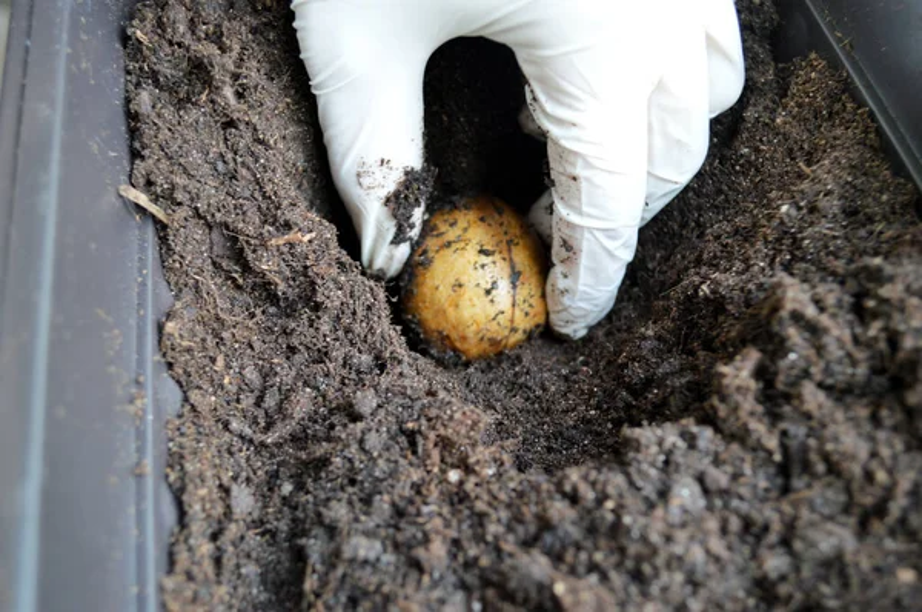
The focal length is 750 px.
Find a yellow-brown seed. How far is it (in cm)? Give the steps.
Position in the image: (477, 280)
Edge pixels: (469, 359), (486, 196)
Span in the image = √((486 − 469)² + (359 − 196)²) = 164 px
True span ≈ 3.8 cm
Distance = focal length × true span / span in the image = 750 × 3.8 / 164 = 17.4 cm
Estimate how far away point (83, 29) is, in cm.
12.9
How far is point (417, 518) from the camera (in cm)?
11.3
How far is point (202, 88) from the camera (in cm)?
14.2
